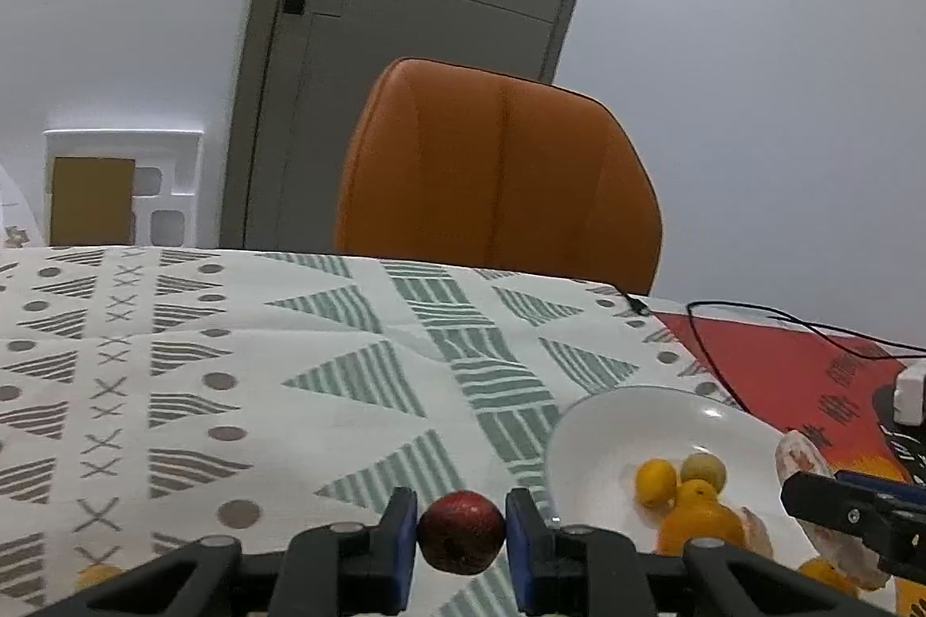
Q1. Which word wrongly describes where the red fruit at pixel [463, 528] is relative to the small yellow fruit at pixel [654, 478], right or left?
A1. Right

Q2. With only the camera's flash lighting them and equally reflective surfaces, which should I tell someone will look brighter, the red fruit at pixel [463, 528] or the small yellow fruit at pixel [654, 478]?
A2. The red fruit

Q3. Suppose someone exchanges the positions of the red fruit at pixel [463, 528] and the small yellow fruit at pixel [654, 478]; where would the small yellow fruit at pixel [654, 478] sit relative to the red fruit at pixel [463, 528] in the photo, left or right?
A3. Left

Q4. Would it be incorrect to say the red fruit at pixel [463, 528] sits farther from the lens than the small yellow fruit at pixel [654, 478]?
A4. Yes

